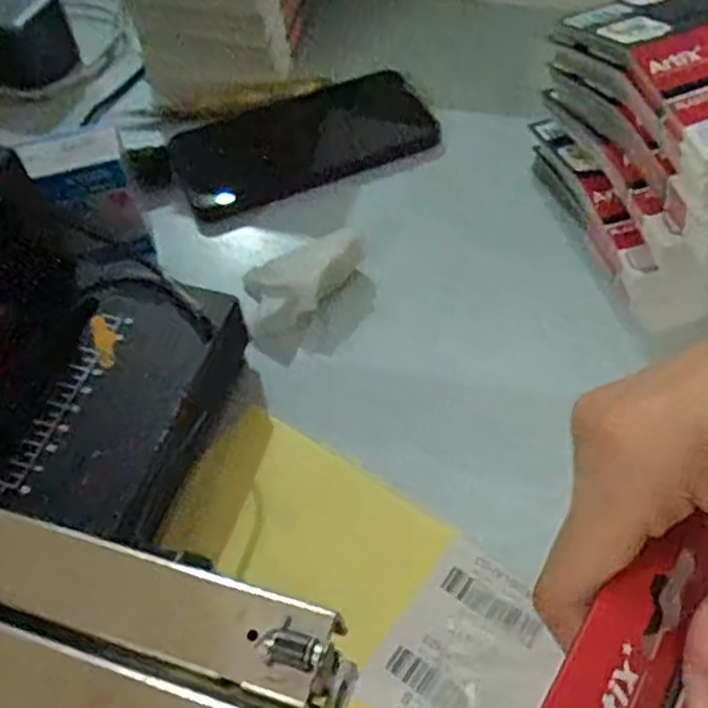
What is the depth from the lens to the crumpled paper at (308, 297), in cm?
40.8
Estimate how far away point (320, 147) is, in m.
0.474
